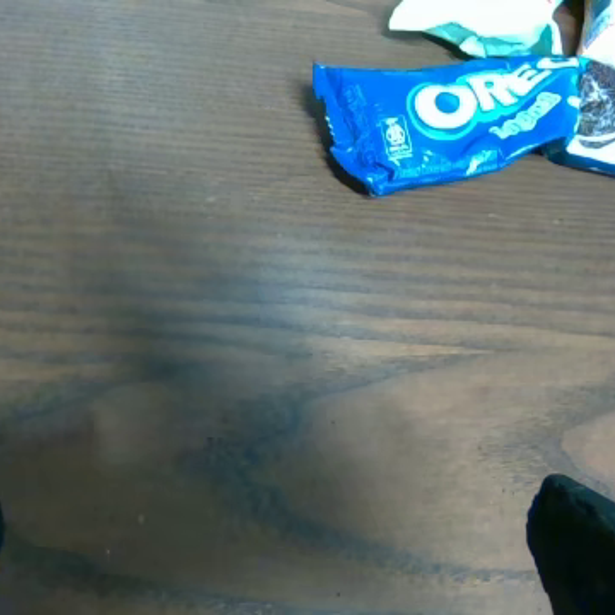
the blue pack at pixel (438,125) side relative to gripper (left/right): right
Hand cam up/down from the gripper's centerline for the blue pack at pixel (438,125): up
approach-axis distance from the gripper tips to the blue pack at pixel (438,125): 0.156 metres
